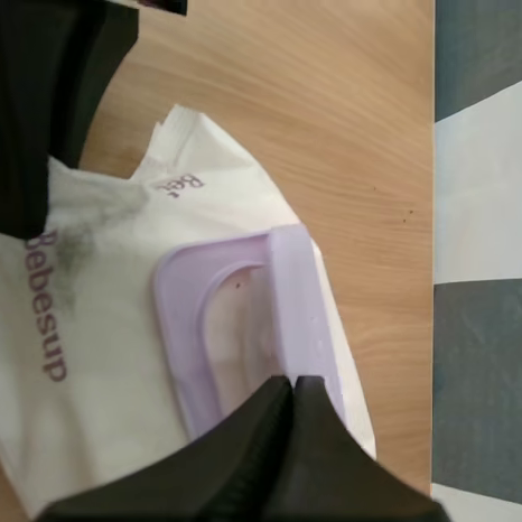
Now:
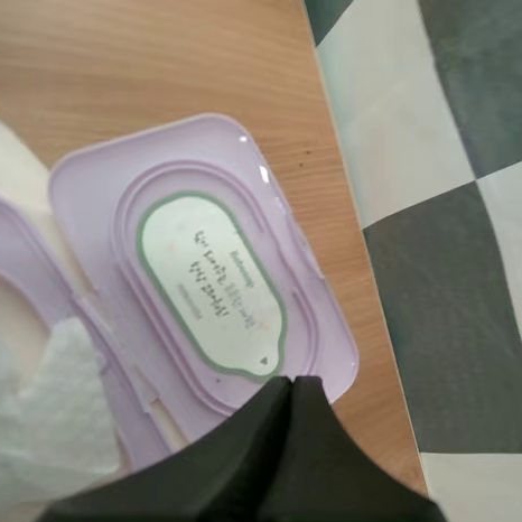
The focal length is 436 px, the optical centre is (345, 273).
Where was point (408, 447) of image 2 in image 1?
[424, 475]
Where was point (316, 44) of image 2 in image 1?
[434, 123]
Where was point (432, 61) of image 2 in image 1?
out of view
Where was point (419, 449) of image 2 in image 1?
[432, 480]
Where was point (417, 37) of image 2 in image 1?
out of view
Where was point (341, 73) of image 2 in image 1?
[450, 154]
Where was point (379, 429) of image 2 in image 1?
[408, 453]
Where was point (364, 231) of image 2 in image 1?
[435, 286]
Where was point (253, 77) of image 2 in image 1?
[387, 142]
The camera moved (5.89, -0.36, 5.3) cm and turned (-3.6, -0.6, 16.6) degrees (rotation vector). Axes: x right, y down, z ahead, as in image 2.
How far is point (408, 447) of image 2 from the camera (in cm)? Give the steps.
Same point in image 1: (424, 475)
Lens distortion: small
Without the rotation = (424, 475) rotated by (3.6, 0.6, -16.6) degrees = (476, 413)
Disparity in x = 476 − 408 = 68 px
Pixels from centre = 476 − 345 = 131 px
Depth = (focal length × move right − pixels from centre × move ahead) ÷ disparity = (436 × 5.89 − 131 × 5.3) ÷ 68 = (2568.04 − 694.3) ÷ 68 = 1873.74 ÷ 68 = 27.6 cm
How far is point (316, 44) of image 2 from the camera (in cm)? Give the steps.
Same point in image 1: (434, 123)
Lens distortion: small
Without the rotation = (434, 123) rotated by (3.6, 0.6, -16.6) degrees = (389, 71)
Disparity in x = 389 − 316 = 73 px
Pixels from centre = 389 − 345 = 44 px
Depth = (focal length × move right − pixels from centre × move ahead) ÷ disparity = (436 × 5.89 − 44 × 5.3) ÷ 73 = (2568.04 − 233.2) ÷ 73 = 2334.84 ÷ 73 = 32.0 cm
